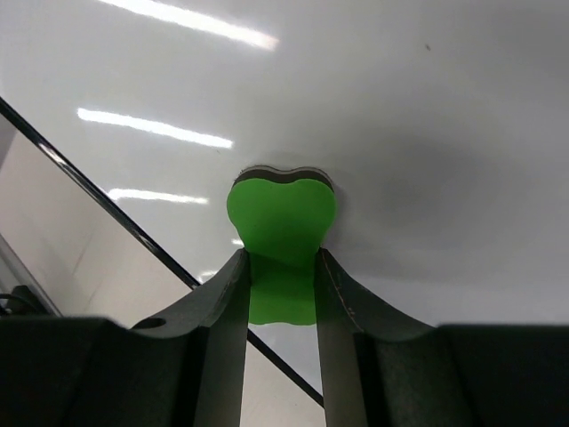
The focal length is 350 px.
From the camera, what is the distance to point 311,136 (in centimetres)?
13.7

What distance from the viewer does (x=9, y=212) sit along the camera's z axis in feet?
1.386

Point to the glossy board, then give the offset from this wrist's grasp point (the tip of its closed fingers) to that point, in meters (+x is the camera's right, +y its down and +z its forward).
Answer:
[400,133], offset (0.046, -0.051, -0.014)

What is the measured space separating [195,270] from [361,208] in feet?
0.273

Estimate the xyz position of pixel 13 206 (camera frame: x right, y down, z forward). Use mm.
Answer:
(-331, -14, 419)

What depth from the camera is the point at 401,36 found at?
0.399ft

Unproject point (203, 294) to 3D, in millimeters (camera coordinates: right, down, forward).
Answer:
(-22, 21, 95)

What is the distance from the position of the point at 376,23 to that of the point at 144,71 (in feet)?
0.283

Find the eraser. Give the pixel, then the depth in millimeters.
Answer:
(282, 240), 140 millimeters

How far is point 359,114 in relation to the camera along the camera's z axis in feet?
0.436

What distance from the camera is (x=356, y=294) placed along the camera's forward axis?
0.315ft

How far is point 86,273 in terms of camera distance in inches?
13.94

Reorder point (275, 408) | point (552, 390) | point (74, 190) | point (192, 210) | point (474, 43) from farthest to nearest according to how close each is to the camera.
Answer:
point (74, 190), point (275, 408), point (192, 210), point (474, 43), point (552, 390)

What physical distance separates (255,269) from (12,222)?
419 millimetres

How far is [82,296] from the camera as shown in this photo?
353 millimetres

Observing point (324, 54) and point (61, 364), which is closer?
point (61, 364)

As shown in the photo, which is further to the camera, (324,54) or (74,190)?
(74,190)

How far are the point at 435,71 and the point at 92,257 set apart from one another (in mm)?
353

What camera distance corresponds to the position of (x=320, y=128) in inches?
5.35
